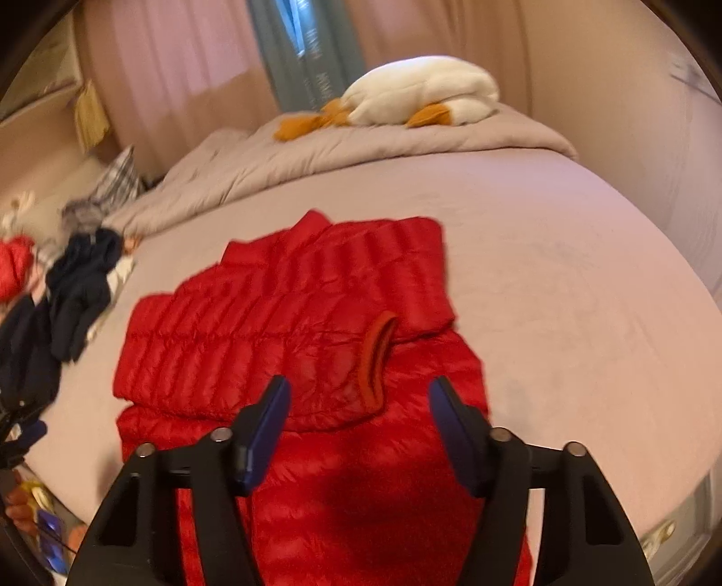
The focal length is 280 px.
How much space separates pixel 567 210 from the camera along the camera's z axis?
1.216 ft

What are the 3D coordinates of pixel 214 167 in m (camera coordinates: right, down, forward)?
(-0.555, -0.538, 0.850)

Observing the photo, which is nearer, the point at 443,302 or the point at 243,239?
the point at 443,302

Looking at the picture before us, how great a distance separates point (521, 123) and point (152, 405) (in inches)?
39.51

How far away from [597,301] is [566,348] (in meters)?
0.095

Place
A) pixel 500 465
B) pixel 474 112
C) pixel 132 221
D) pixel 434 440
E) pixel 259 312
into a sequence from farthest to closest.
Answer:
1. pixel 132 221
2. pixel 474 112
3. pixel 259 312
4. pixel 434 440
5. pixel 500 465

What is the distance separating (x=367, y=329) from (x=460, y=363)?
83 millimetres

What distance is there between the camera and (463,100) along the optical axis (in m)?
0.576

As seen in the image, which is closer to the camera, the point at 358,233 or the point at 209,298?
the point at 209,298

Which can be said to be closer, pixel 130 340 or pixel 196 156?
pixel 130 340

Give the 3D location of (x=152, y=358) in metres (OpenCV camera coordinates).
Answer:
(-0.238, 0.057, 0.251)

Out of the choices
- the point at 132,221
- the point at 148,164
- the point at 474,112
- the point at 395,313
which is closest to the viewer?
the point at 395,313

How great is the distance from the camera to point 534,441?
179mm

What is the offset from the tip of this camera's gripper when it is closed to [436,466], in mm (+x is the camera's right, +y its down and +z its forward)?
(54, 78, 45)

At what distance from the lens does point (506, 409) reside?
0.674 ft

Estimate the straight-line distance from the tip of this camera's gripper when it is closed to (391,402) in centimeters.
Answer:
9.4

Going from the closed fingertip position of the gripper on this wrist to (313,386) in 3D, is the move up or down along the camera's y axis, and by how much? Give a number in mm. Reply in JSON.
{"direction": "down", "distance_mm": 22}

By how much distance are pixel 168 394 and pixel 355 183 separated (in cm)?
53.6

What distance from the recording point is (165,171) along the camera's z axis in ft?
3.905

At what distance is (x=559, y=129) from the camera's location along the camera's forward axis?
34.14 inches

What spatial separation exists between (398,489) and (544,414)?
0.140m

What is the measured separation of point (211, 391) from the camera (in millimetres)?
219

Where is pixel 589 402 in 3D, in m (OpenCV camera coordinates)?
(0.211, 0.087, 0.182)

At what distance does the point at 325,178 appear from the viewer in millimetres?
632

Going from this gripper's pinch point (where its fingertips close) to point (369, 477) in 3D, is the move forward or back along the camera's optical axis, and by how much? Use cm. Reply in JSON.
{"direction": "forward", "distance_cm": 4.7}

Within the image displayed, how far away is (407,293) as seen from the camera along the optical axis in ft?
0.842

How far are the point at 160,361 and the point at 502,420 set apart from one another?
0.346 metres
